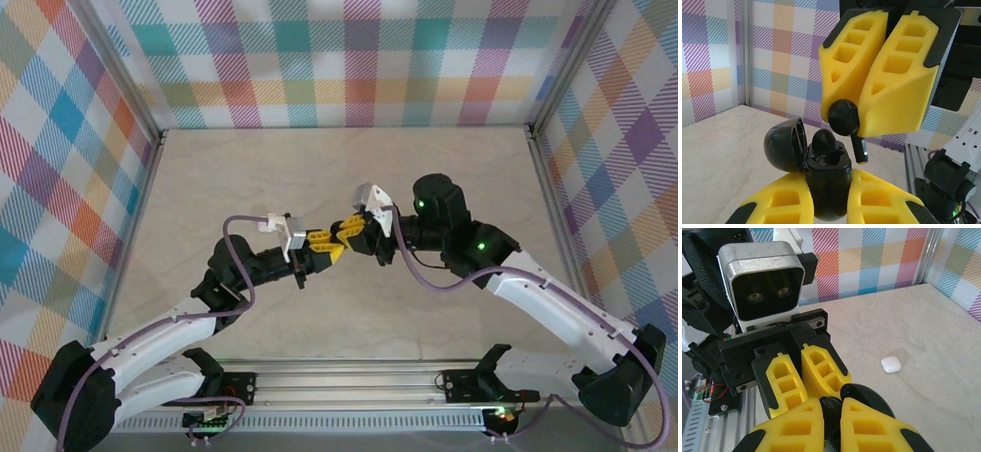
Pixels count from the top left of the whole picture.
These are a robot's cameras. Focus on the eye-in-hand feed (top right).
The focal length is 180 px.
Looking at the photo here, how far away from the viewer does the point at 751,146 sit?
0.557 metres

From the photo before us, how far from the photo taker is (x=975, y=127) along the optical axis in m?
0.349

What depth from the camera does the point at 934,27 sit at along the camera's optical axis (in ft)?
0.269

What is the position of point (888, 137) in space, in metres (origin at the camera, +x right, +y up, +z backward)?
(0.240, -0.100, -0.742)

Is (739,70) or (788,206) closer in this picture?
(788,206)

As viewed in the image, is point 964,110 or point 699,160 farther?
point 964,110

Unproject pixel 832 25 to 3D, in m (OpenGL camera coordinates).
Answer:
(0.014, 0.322, -0.674)

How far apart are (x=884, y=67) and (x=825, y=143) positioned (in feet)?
0.147

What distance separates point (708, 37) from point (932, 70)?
2.517ft

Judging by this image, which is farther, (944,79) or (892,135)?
(892,135)

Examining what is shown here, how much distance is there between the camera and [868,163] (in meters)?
0.567

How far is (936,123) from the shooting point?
2.198ft

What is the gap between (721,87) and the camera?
738 mm

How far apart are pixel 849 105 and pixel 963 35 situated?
0.302 ft

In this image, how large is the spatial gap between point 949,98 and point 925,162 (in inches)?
22.98

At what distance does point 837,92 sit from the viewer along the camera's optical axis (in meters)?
0.077

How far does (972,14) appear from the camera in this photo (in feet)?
0.332
